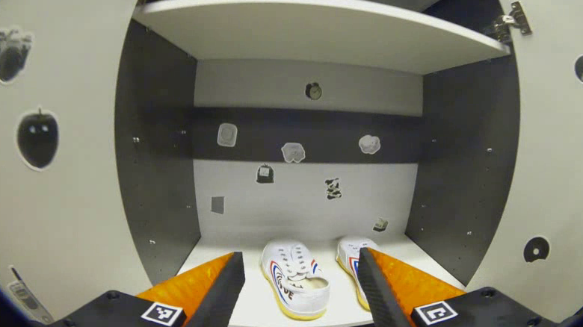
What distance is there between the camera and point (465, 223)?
377 mm

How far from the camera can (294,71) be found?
0.473 metres

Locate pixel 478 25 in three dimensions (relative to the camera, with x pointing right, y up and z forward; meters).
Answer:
(0.367, 0.299, 0.280)

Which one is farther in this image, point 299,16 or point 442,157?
point 442,157

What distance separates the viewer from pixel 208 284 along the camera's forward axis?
109 millimetres

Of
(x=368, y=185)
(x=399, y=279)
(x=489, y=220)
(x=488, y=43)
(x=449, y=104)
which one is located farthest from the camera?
(x=368, y=185)

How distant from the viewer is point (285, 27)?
284mm

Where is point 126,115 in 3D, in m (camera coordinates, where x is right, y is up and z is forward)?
(-0.202, 0.062, 0.237)

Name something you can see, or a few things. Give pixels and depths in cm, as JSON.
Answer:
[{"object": "shoe cabinet", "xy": [315, 27], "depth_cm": 28.3}]

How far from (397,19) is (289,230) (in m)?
0.543

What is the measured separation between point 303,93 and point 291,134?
10.5 centimetres

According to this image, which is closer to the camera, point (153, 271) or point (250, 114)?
point (153, 271)

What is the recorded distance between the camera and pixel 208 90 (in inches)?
18.40

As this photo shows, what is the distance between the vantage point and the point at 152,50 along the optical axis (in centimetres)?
26.6

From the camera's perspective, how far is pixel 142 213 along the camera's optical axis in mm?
283

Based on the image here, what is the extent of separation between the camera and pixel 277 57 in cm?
44.7

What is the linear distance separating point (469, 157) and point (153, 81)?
57.4 centimetres

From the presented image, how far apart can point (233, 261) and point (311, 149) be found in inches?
15.99
